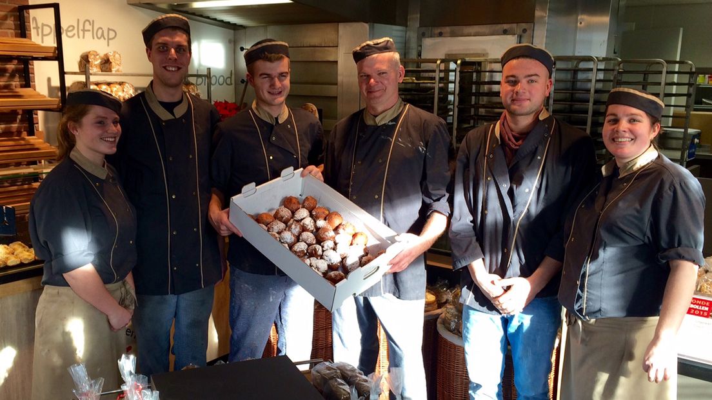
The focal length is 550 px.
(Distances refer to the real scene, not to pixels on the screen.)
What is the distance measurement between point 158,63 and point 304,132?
2.20 ft

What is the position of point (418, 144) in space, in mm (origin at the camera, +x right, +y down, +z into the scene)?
(257, -225, 2227)

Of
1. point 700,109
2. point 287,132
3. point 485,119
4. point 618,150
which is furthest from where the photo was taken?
point 700,109

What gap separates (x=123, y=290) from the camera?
217 centimetres

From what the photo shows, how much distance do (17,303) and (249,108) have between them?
4.61 ft

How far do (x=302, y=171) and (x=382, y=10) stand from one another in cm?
343

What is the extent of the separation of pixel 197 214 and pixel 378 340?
1.04 m

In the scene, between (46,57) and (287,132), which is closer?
(287,132)

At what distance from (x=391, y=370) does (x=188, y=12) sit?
4.49 metres

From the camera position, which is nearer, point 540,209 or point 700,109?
point 540,209

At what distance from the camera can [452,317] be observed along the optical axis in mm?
2742

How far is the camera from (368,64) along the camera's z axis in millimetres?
2188

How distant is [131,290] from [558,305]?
172 cm

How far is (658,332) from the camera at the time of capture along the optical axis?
1.78m

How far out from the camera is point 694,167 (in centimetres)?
471

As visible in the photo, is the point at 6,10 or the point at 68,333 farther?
the point at 6,10

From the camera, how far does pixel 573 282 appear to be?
6.45ft

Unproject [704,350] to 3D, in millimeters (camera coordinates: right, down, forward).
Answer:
(1422, 614, 2225)

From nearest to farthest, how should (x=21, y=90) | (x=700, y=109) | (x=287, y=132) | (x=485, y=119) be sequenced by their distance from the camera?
(x=287, y=132)
(x=21, y=90)
(x=485, y=119)
(x=700, y=109)

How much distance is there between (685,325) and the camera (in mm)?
2238

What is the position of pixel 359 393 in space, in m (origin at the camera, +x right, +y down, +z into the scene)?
(0.01, 0.52, 1.47)

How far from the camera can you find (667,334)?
176 cm

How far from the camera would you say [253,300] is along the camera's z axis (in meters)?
2.37
